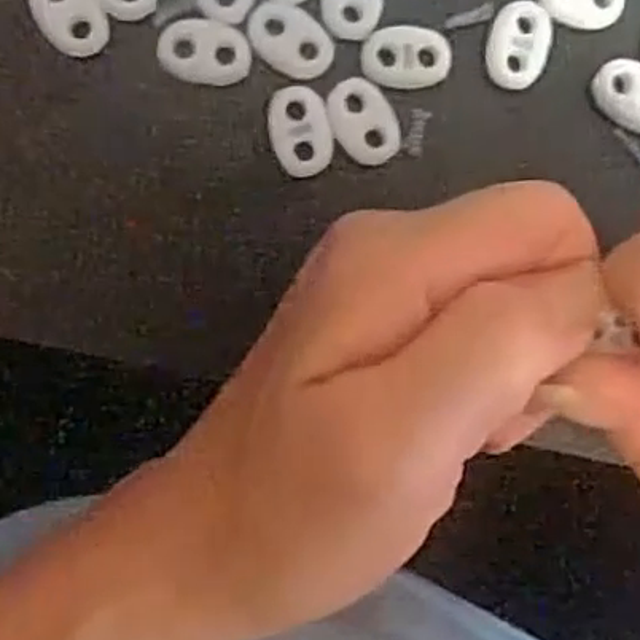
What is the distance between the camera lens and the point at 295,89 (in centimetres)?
24.1

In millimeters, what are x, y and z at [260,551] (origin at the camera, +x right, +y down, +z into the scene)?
(-11, 43, 183)

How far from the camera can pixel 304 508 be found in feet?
0.576

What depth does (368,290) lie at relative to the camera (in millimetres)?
177

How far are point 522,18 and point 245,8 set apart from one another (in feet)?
0.234

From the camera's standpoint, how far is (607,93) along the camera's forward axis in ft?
0.817

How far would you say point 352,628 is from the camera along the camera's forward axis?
33.9 centimetres

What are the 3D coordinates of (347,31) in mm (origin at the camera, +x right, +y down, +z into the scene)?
(7, -73, 242)

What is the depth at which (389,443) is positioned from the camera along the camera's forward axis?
0.167 meters

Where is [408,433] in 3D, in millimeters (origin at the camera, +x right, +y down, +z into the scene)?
(15, 19, 167)

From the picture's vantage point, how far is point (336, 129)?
0.244 meters

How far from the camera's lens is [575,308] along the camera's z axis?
0.183m

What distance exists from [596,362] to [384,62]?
102 mm

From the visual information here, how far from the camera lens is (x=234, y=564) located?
0.613ft
